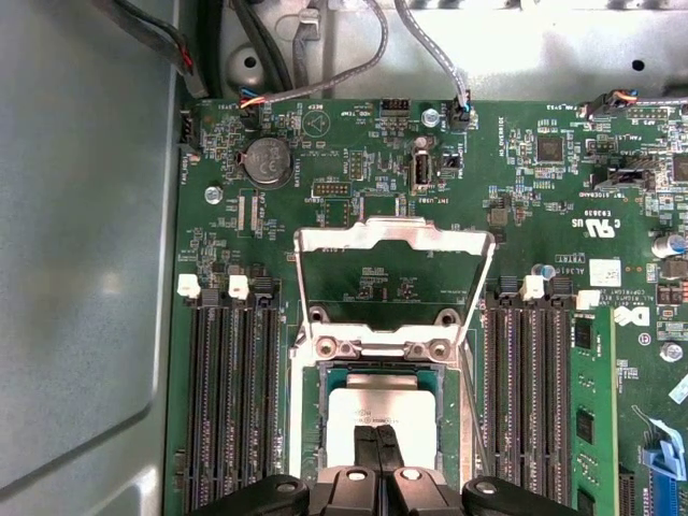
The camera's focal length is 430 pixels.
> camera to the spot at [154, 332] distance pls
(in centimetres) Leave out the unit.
17.5
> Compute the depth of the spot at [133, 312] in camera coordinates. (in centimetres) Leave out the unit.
15.9
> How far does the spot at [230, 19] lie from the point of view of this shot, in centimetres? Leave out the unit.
21.1
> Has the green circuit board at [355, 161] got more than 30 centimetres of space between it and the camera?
nope
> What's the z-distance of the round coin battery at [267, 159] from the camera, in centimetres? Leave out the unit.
18.2
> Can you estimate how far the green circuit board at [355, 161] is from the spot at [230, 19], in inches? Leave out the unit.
4.0
